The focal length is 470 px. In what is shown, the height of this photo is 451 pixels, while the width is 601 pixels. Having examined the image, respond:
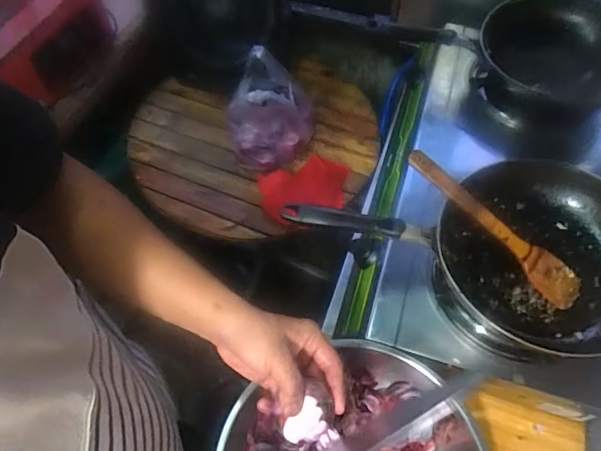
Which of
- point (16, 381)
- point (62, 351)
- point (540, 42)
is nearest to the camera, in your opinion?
point (16, 381)

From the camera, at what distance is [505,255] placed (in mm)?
659

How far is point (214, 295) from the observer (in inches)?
17.83

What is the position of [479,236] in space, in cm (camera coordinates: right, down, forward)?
(25.8, 1.5, 67.1)

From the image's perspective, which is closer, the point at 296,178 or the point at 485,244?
the point at 485,244

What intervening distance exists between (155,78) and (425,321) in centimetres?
96.8

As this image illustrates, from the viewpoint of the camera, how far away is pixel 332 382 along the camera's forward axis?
0.449 m

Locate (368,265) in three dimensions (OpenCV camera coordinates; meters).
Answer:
(0.105, 0.062, 0.716)

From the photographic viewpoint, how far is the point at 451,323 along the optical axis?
634mm

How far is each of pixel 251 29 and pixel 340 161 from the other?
0.493 metres

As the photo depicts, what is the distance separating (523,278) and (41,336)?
1.902 ft

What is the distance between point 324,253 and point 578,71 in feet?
2.989

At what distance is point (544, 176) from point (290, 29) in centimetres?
82.3

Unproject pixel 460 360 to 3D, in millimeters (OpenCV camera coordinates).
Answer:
(210, 177, 613)

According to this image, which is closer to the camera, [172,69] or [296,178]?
[296,178]

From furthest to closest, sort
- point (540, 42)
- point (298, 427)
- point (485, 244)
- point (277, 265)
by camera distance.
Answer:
point (277, 265) > point (540, 42) > point (485, 244) > point (298, 427)

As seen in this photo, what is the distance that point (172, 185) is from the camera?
3.442ft

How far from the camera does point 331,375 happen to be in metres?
0.452

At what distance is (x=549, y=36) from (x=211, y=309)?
2.843 feet

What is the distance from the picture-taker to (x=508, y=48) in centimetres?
95.0

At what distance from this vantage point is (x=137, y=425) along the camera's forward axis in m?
0.385

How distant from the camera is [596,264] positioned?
25.37 inches

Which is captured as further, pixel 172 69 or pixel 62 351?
pixel 172 69
